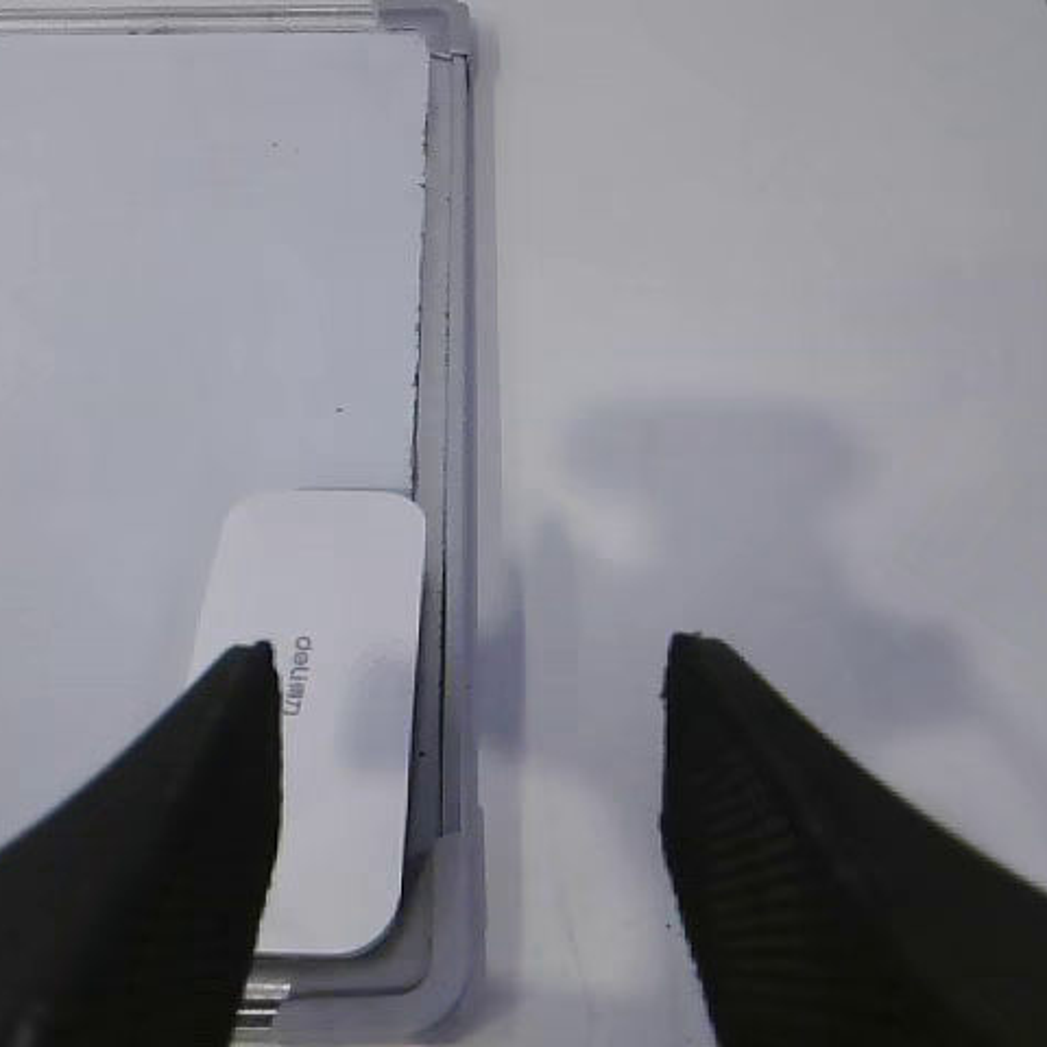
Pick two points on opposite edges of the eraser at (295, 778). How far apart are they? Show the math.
True size ≈ 13.1 cm
Edges: (283, 956), (316, 491)
Apparent size = √((316 - 283)² + (956 - 491)²) = 466 px
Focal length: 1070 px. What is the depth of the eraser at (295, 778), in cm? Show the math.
Distance = focal length × true size / apparent size = 1070 × 13.1 / 466 = 30.1 cm
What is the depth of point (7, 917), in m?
0.069
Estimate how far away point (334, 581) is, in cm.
30.2
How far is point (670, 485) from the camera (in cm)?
36.8
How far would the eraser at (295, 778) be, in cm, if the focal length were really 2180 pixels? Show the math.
Distance = focal length × true size / apparent size = 2180 × 13.1 / 466 = 61.3 cm
